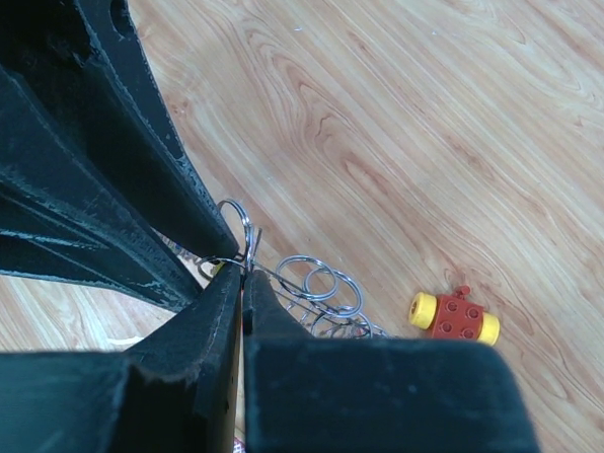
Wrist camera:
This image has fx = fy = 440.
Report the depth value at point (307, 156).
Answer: 391 mm.
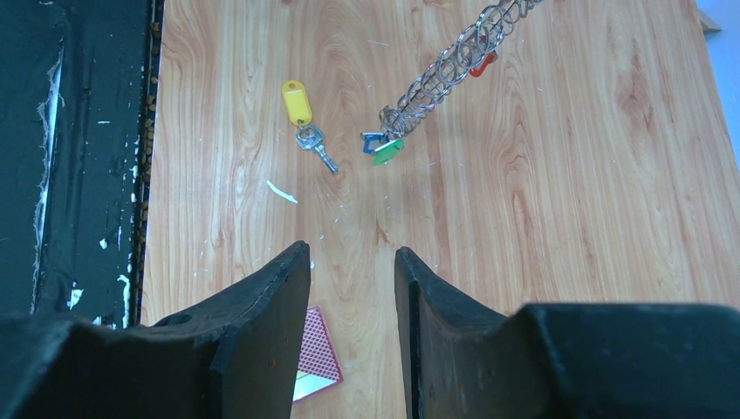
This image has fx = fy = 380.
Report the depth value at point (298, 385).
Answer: 293 mm.
